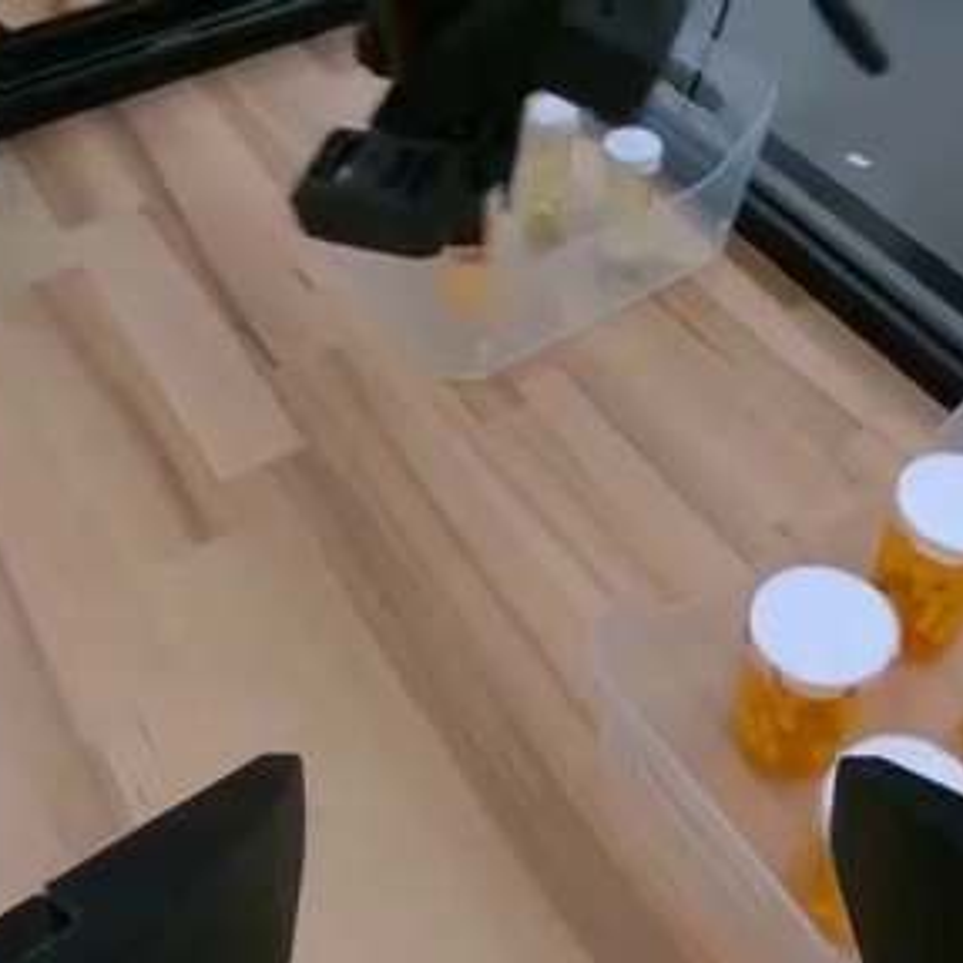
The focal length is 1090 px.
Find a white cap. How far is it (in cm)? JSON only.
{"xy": [817, 609], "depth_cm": 33.7}
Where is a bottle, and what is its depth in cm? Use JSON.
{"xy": [548, 179], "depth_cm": 53.8}
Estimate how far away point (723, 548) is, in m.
0.446
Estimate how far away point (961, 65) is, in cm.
226.4
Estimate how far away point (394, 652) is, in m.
0.419
